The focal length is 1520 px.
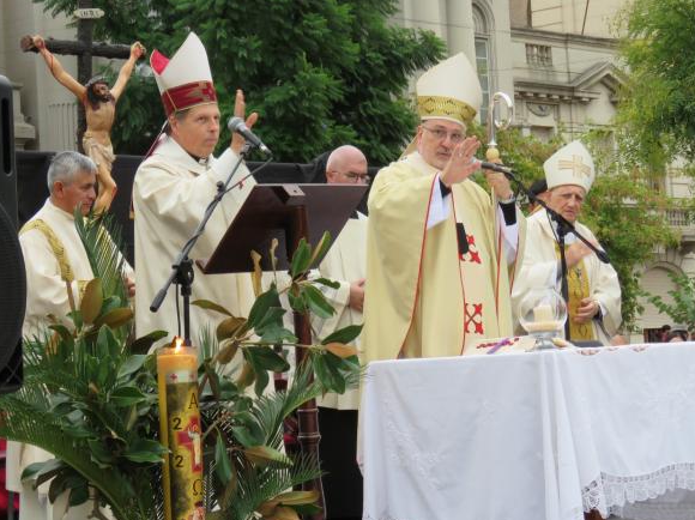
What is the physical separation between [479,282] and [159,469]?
2.72 metres

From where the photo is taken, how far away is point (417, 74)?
2587 cm

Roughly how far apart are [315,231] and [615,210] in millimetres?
22532

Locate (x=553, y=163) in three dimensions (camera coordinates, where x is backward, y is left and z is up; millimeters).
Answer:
(-9175, -1241, 582)

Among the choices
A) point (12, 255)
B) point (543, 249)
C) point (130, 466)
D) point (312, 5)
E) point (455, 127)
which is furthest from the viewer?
point (312, 5)

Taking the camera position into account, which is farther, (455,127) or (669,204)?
(669,204)

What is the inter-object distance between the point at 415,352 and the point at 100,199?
315 cm

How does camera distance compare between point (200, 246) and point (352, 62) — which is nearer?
point (200, 246)

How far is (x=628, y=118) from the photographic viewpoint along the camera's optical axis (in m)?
22.8

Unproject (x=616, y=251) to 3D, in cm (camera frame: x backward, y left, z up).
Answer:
(-2788, -493, 16)

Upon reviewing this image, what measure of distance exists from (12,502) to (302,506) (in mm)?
2632

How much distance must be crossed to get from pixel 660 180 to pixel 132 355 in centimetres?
3261

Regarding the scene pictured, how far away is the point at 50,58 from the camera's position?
11.8m

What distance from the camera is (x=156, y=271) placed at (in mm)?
6972

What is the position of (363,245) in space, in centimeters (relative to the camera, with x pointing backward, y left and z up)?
(-898, -10, 9)

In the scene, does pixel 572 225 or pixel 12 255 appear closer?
pixel 12 255

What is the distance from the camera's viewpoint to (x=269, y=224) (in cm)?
586

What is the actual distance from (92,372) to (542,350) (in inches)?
80.0

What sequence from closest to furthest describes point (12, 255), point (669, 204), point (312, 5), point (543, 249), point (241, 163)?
point (12, 255) → point (241, 163) → point (543, 249) → point (312, 5) → point (669, 204)

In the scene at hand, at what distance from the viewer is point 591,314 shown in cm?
890

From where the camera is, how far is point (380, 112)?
2251 centimetres

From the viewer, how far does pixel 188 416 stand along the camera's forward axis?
15.9ft

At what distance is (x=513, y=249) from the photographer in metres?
7.67
